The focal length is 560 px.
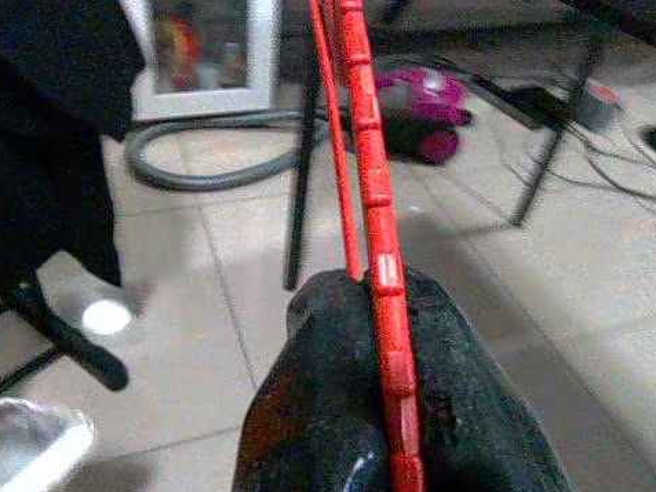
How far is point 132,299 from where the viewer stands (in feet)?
3.342

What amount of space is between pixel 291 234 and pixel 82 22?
1.711ft

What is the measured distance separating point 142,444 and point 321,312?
2.805ft

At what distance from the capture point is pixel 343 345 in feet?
0.218

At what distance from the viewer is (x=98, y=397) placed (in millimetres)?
871

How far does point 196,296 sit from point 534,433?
1011 mm

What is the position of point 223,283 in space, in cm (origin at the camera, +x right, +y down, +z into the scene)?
(-20.0, 7.1, 106.6)

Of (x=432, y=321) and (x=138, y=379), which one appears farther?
(x=138, y=379)

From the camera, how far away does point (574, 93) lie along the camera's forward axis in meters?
1.063

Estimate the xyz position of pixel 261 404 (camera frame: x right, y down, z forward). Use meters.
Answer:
(-0.008, 0.019, 0.067)

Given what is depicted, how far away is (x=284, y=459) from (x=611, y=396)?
1058mm

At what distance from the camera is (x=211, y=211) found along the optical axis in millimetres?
1220

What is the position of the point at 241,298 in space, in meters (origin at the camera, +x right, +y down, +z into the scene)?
(-0.162, 0.097, 1.042)

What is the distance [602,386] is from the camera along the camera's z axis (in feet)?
3.214

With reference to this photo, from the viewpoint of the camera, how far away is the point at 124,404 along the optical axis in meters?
0.866

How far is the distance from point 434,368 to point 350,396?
11 mm

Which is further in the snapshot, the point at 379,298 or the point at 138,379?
the point at 138,379

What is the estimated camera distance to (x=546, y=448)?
0.061m

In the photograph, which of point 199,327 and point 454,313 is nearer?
point 454,313

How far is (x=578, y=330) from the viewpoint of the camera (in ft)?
3.510

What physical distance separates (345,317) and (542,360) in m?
1.036
